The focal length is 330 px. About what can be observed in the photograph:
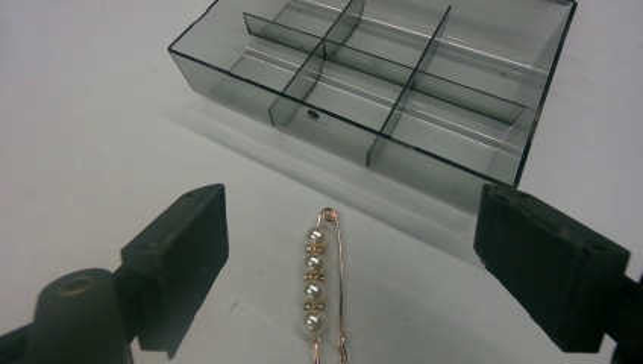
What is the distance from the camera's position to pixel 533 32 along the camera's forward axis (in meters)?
0.190

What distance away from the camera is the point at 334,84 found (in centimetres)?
20.9

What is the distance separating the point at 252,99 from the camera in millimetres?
174

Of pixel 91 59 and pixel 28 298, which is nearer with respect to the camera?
pixel 28 298

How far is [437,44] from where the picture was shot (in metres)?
0.212

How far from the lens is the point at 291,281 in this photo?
0.159 metres

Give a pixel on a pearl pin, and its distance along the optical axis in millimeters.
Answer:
(314,290), 152 millimeters

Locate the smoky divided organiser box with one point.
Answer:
(395, 84)

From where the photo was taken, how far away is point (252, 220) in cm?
17.5

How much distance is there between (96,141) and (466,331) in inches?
9.16

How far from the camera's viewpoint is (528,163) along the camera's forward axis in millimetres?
178

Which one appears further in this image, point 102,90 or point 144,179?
point 102,90

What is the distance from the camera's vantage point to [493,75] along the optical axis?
8.08 inches

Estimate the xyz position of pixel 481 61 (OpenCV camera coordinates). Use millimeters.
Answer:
(103, -77, 211)

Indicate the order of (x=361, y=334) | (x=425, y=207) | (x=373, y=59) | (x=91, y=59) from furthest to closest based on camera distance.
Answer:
(x=91, y=59), (x=373, y=59), (x=425, y=207), (x=361, y=334)

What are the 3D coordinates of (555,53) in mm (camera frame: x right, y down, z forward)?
(111, -61, 155)

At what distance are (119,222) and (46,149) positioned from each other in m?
0.080

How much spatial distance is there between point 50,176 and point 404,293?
0.213 metres

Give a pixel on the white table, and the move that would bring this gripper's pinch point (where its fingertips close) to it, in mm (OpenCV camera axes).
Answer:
[91,114], offset (-160, -51, 104)

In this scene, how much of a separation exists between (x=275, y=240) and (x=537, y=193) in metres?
0.138
